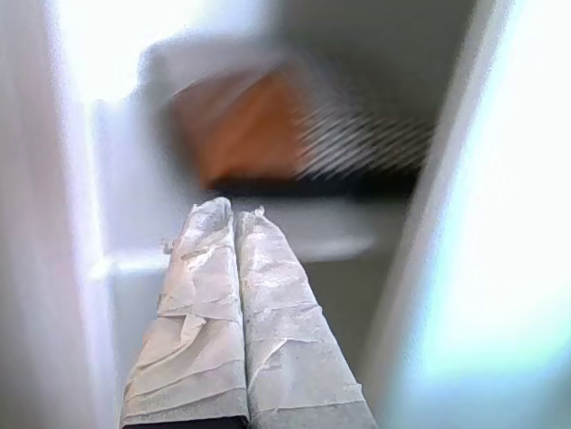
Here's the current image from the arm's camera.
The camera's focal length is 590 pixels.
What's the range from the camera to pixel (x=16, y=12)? Roughly 40.6 centimetres.
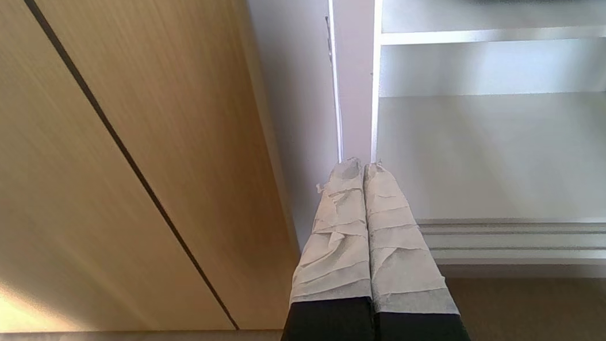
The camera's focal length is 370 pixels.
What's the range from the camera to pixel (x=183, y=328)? Roughly 72.2 centimetres.
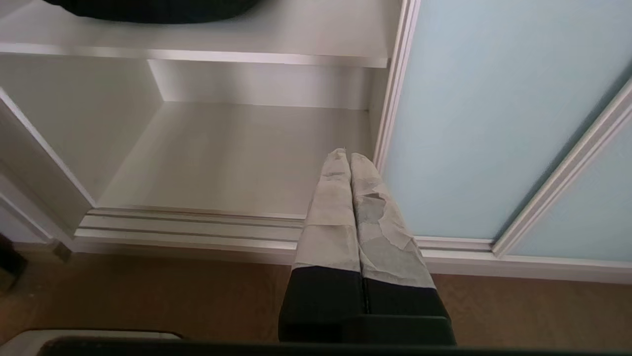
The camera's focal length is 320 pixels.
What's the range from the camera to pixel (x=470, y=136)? Roughly 53.5 centimetres.
